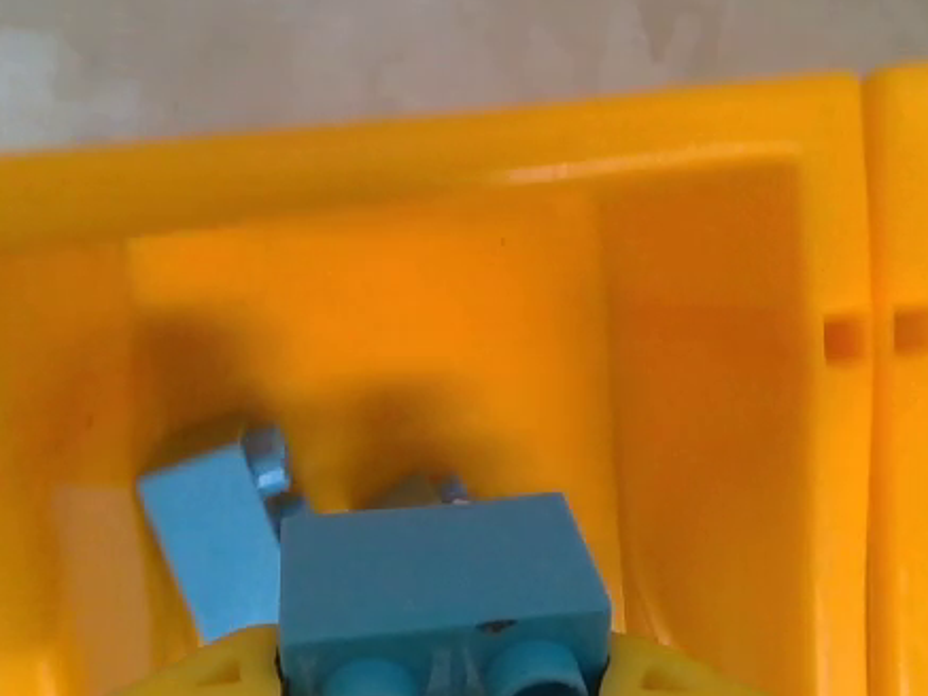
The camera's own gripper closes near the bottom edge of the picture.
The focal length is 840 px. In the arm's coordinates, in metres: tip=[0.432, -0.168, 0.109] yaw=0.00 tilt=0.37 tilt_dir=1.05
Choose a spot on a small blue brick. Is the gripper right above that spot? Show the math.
Small blue brick: at (211, 506)
Spot straight below the gripper: (443, 685)
Gap right in the image: about -0.029 m
Gap up in the image: about 0.005 m
Image right, in the arm's axes = (cos(yaw), sin(yaw)) = (cos(0.00), sin(0.00)) = (1.000, 0.000)
Image up, in the arm's axes = (-sin(yaw), cos(yaw)) = (0.000, 1.000)
Move = gap right * image right + gap up * image up = -0.029 * (1.000, 0.000) + 0.005 * (0.000, 1.000) = (-0.029, 0.005) m
Goal = tip + move = (0.432, -0.168) + (-0.029, 0.005) = (0.403, -0.163) m
Distance to move = sqrt((-0.029)^2 + 0.005^2) = 0.029 m
Lined up (within 0.02 m)? 0.029 >= 0.02, so no
